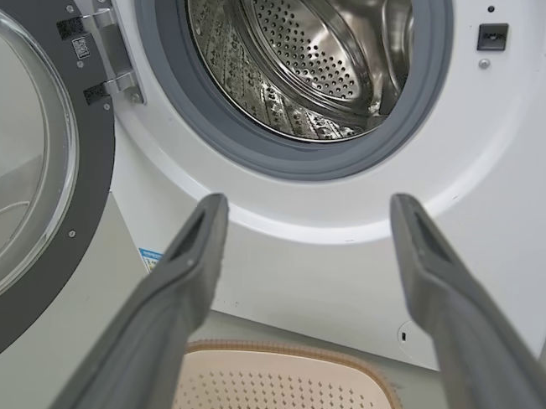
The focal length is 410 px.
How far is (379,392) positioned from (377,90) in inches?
20.99

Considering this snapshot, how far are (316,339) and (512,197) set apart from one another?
16.03 inches

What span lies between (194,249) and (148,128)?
0.505 metres

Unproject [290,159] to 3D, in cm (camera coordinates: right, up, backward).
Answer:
(2.0, 5.4, -49.7)

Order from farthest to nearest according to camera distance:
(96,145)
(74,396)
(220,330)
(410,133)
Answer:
(220,330)
(96,145)
(410,133)
(74,396)

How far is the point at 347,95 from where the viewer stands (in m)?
0.805

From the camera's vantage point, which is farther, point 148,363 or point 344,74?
point 344,74

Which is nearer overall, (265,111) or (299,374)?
(299,374)

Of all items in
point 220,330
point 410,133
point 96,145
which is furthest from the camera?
point 220,330

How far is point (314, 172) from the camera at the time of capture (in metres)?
0.483

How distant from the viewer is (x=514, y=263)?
0.417 metres

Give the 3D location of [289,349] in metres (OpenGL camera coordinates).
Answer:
(0.020, -0.173, -0.503)

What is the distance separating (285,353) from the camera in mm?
507

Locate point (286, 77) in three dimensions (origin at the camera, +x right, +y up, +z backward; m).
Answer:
(0.025, 0.255, -0.821)

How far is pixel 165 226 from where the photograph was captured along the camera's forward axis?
642 mm

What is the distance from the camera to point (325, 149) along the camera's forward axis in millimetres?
483

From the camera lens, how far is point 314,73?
80.5 cm

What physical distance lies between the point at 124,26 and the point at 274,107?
33.2 centimetres

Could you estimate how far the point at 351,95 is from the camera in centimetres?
80.2

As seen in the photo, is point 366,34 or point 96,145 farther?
point 366,34

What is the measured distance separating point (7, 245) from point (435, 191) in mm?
469

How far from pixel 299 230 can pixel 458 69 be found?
275 mm

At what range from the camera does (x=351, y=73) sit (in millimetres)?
779
